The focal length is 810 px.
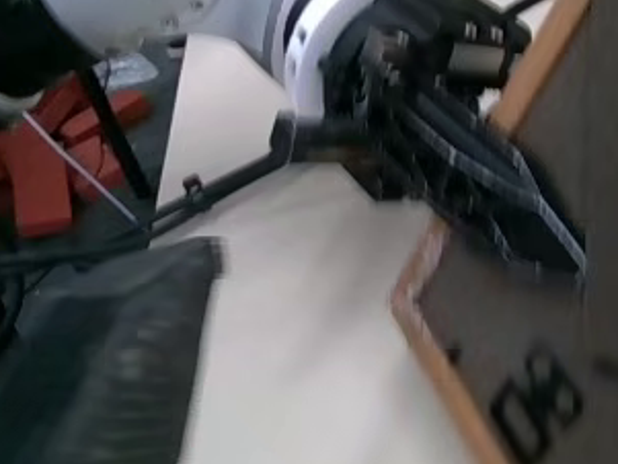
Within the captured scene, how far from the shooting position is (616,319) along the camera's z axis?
0.170 metres

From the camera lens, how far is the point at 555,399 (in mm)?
198

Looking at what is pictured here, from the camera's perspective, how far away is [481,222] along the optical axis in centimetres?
20.4

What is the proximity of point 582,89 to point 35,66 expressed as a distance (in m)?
0.213

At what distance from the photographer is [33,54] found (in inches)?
12.22

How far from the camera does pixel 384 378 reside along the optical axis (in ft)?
0.971

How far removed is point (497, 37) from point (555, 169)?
0.191 ft

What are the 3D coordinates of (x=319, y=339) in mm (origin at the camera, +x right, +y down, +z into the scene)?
(5, 41, 321)

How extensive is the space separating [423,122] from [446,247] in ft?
0.135

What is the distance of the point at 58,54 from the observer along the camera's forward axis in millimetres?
311

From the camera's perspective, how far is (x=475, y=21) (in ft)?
0.757

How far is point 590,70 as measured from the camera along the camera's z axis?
17.3cm

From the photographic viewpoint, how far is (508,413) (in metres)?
0.214

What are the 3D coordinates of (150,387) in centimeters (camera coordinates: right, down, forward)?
(-1.4, 1.4, 7.9)

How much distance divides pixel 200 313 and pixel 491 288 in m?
0.137

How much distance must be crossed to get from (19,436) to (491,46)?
199 mm

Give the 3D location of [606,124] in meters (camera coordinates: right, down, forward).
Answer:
(0.065, -0.023, 0.169)

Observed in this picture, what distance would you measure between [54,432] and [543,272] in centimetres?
15.0
